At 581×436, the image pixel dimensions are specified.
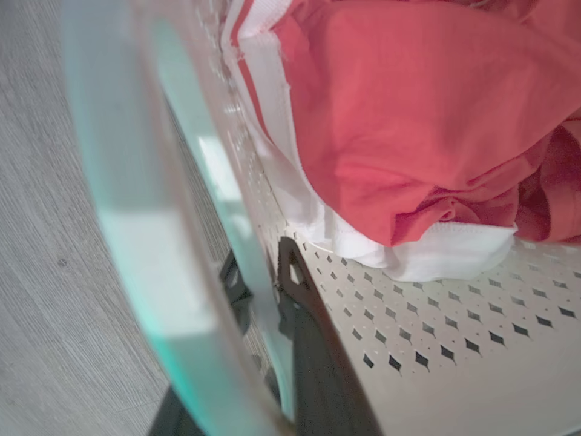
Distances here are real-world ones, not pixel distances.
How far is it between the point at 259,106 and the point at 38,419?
1.799 feet

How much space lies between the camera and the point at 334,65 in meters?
0.113

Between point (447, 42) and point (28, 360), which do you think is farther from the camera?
point (28, 360)

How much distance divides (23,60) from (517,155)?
0.380 meters

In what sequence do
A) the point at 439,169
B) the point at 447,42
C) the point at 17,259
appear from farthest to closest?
1. the point at 17,259
2. the point at 439,169
3. the point at 447,42

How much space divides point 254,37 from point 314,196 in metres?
0.071

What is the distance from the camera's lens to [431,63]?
0.117 m

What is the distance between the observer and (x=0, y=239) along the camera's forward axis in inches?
11.49

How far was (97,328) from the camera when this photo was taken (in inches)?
13.65

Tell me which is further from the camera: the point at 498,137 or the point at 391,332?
the point at 391,332

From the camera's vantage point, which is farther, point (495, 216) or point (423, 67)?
point (495, 216)

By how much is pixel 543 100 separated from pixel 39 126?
373 mm

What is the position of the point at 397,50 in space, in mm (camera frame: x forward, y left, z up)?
(115, -42, 65)

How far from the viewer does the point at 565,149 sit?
15.9 centimetres

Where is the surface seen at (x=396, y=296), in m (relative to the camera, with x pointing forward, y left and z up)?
(0.172, -0.060, -0.044)

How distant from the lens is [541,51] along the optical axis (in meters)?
0.116

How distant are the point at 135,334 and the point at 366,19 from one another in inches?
15.57

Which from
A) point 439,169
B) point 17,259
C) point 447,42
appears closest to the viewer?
point 447,42

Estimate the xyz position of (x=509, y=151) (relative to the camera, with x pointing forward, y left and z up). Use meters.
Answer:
(0.137, -0.100, 0.031)

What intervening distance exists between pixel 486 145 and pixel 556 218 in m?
0.074

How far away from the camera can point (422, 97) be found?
4.81 inches

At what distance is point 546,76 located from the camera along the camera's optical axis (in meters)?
0.120

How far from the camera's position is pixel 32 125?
0.259 m
